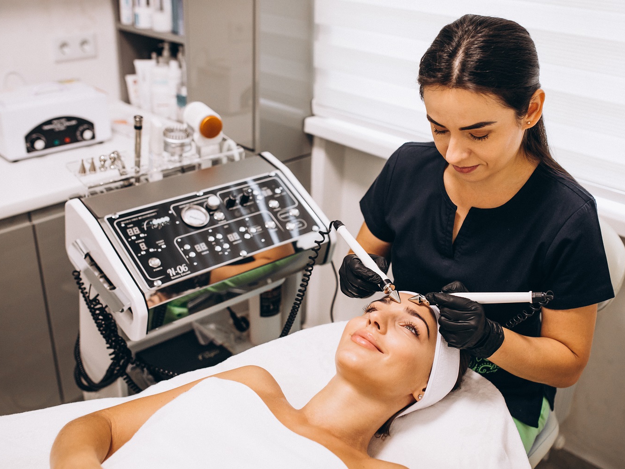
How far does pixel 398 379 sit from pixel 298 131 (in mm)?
1188

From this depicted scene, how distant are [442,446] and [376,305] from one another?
319 mm

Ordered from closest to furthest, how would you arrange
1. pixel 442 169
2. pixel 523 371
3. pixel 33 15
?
pixel 523 371
pixel 442 169
pixel 33 15

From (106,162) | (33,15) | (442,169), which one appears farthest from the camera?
(33,15)

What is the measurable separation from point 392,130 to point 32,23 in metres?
1.42

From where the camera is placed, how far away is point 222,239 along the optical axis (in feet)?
4.62

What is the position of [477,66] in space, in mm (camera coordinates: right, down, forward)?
(291, -296, 978)

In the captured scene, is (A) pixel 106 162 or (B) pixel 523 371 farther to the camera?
(A) pixel 106 162

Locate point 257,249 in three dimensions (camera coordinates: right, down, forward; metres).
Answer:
(-0.14, 0.04, 1.43)

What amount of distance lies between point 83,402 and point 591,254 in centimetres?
114

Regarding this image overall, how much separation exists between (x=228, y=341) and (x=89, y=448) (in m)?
0.97

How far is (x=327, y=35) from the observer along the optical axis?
196cm

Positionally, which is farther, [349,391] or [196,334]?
[196,334]

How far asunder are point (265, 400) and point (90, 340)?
0.65m

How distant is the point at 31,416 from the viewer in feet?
3.90

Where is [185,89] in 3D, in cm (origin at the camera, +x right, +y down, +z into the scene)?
(-49, -56, 217)

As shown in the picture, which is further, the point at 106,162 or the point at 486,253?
the point at 106,162

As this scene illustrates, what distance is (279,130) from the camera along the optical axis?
2.00 m

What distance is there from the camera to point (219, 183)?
1.53m

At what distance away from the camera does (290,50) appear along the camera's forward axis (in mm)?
1918

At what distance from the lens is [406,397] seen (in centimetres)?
117

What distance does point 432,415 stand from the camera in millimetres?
1191

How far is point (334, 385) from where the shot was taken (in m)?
1.19
